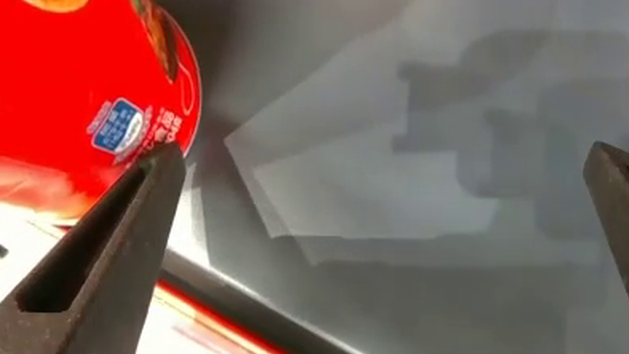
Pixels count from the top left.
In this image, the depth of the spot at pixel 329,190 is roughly 144mm.
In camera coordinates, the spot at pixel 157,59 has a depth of 126mm.
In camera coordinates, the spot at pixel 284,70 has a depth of 149mm.
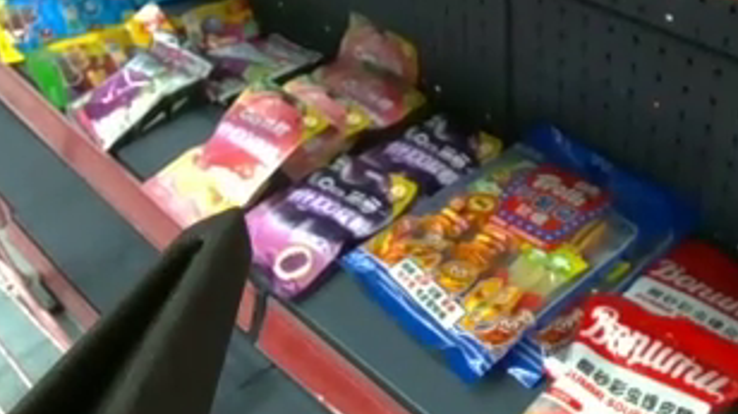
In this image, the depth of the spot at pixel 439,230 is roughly 637mm.
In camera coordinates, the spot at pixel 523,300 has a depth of 572mm.
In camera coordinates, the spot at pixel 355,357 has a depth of 595mm.
